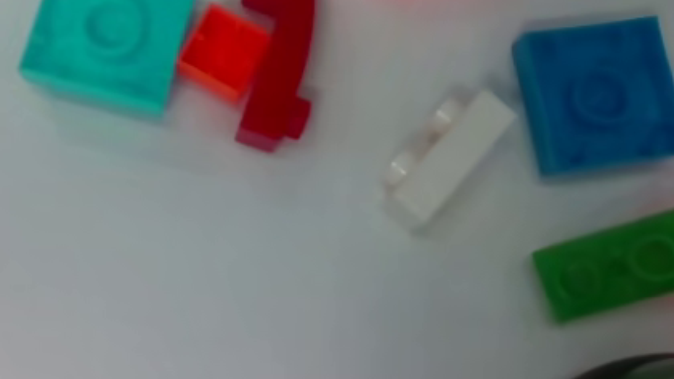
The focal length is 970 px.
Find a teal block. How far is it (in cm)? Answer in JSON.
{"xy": [113, 18], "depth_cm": 20.9}
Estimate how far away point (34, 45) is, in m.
0.205
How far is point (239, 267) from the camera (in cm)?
20.5
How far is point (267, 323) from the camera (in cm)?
20.3
